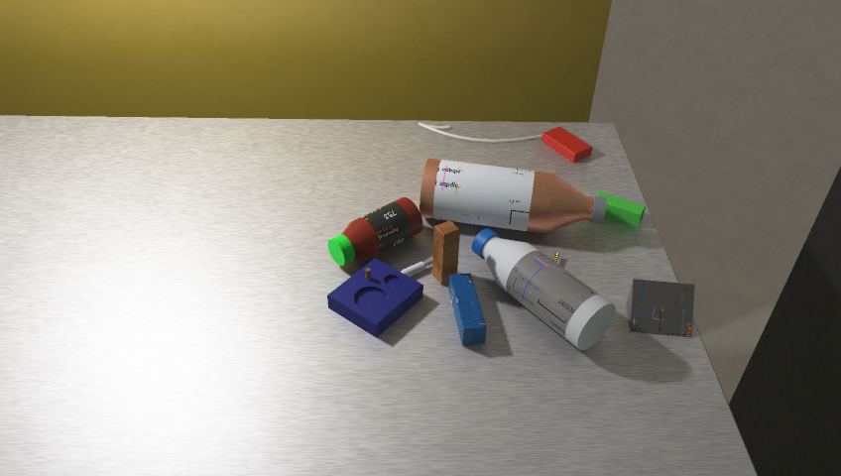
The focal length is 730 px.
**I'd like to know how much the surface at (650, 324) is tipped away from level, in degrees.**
44

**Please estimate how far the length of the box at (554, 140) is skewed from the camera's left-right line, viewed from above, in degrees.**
55

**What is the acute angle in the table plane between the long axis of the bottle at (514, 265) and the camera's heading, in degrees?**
40

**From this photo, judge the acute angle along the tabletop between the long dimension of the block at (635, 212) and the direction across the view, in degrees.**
30

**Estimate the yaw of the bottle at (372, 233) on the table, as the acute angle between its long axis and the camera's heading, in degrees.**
49

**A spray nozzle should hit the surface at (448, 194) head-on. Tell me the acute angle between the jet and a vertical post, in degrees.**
62

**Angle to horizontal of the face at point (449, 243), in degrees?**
90

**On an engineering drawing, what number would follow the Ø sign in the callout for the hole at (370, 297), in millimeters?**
32

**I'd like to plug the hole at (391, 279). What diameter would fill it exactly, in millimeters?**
15

